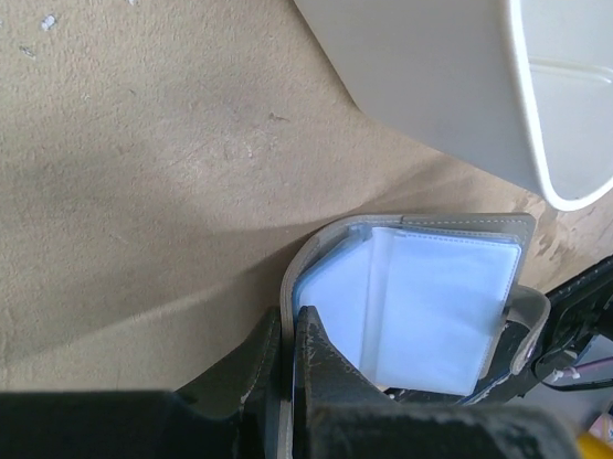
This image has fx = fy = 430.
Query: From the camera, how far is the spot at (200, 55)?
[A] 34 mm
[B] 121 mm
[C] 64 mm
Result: B
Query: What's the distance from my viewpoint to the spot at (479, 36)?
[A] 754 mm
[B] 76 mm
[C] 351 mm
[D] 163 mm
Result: B
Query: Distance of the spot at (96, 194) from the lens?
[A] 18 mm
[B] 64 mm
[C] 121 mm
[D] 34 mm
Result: C
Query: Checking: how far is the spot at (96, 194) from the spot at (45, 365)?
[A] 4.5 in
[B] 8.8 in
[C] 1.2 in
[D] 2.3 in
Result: D
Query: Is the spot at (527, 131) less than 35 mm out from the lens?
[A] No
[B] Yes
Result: A
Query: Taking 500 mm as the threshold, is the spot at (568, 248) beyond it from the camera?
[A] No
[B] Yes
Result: A
